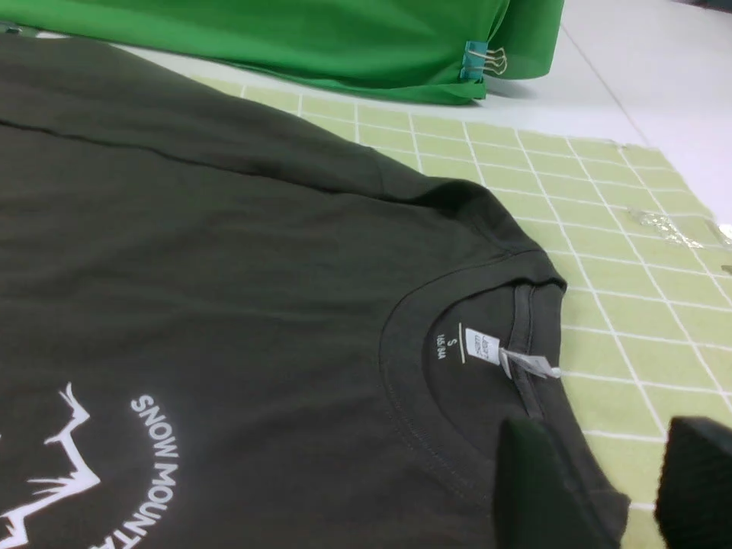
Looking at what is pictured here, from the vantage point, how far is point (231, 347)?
0.334 meters

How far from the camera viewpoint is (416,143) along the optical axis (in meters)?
0.565

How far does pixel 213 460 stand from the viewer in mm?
280

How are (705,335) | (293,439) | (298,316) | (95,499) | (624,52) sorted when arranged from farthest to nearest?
(624,52) → (705,335) → (298,316) → (293,439) → (95,499)

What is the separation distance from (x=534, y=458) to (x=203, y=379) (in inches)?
9.49

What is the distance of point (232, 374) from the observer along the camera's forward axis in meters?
0.320

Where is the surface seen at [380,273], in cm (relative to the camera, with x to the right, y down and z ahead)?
(0.8, -0.1, 40.8)

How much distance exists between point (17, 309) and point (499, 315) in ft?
0.819

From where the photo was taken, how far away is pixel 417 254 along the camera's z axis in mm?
432

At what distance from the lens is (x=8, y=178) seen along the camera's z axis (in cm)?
41.2

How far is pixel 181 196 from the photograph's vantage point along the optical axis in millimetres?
431

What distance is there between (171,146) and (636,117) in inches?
18.94

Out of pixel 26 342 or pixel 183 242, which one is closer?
pixel 26 342

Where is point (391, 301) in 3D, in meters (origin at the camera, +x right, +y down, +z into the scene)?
(0.014, 0.015, 0.386)

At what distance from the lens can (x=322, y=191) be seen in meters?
0.475

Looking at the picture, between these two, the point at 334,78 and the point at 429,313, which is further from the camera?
the point at 334,78

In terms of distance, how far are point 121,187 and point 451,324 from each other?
0.219 meters
